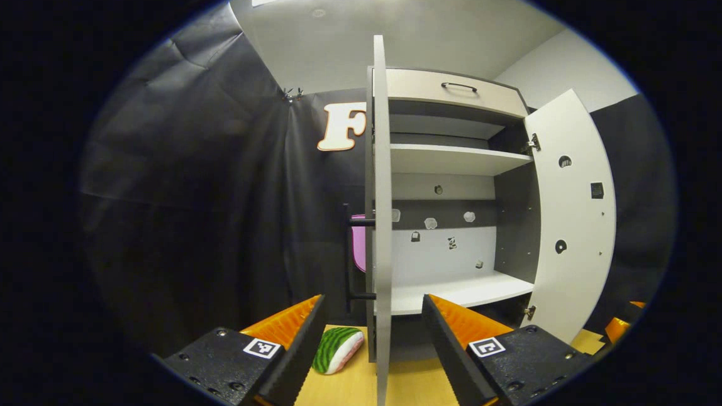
> Find the depth of the spot at (507, 244). I need it in cm.
59.7 centimetres.
> What's the z-distance of the spot at (538, 180) from the camera (cm)?
40.3 centimetres.
> In this picture, how far from the camera is the spot at (236, 195) (cm)?
55.0 centimetres.
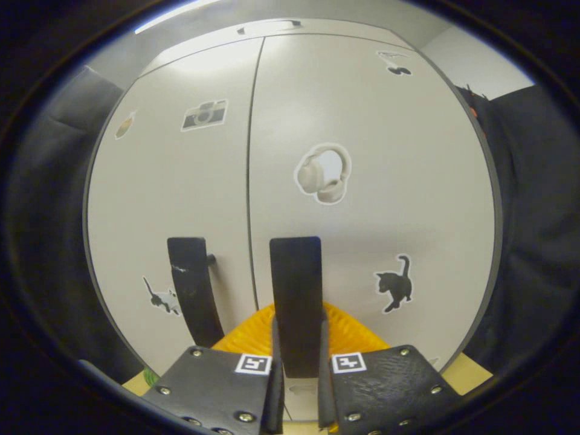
> Find the depth of the spot at (373, 182). I need it in cm.
14.6 centimetres.
> What's the z-distance of the spot at (435, 224) from the camera (cm)?
13.9 centimetres.
> In this picture, how far from the camera is the spot at (374, 156) (cm)?
14.6 centimetres.
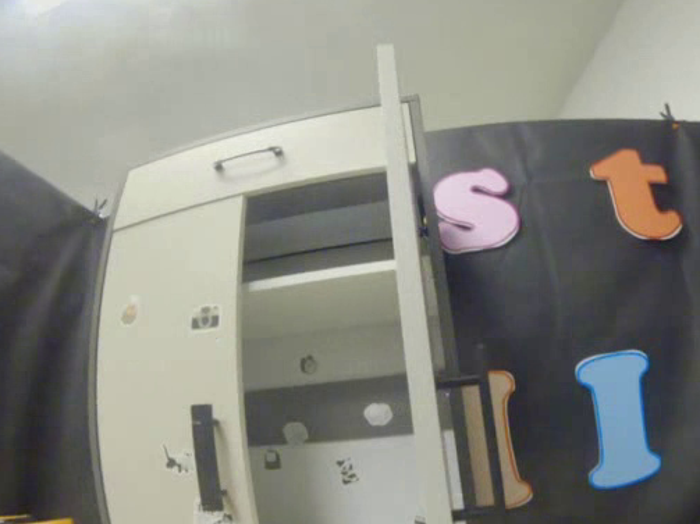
> Find the depth of the spot at (440, 152). I need it in cm.
103.4 centimetres.
> What's the z-distance of the spot at (550, 107) from the camera (cm)?
264.5 centimetres.
> In this picture, how far from the camera is the spot at (152, 181) (cm)?
68.1 centimetres.
